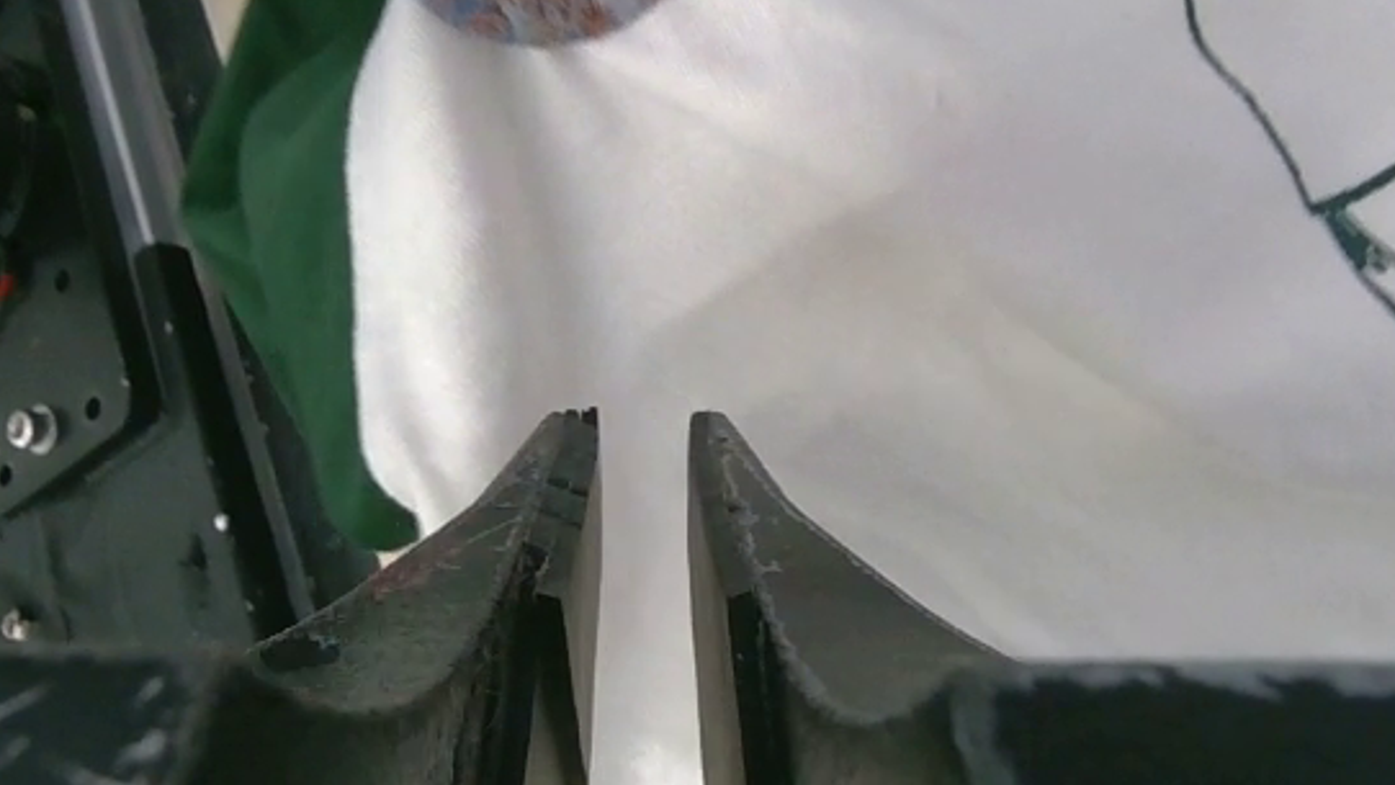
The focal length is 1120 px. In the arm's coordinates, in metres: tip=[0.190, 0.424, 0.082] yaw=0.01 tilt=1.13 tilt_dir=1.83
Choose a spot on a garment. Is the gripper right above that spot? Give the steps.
Garment: at (896, 212)
Spot straight below the gripper: (805, 457)
Offset right in the image ≈ 0.020 m
Offset up in the image ≈ 0.043 m
Image right, in the arm's axes = (cos(yaw), sin(yaw)) = (cos(0.01), sin(0.01)) = (1.000, 0.010)
Image up, in the arm's axes = (-sin(yaw), cos(yaw)) = (-0.010, 1.000)
Move = offset right * image right + offset up * image up = 0.020 * (1.000, 0.010) + 0.043 * (-0.010, 1.000) = (0.020, 0.043) m
Target = tip + move = (0.190, 0.424) + (0.020, 0.043) = (0.210, 0.467) m
Distance to move = sqrt(0.020^2 + 0.043^2) = 0.047 m
Lined up (within 0.02 m)? 0.047 >= 0.02, so no
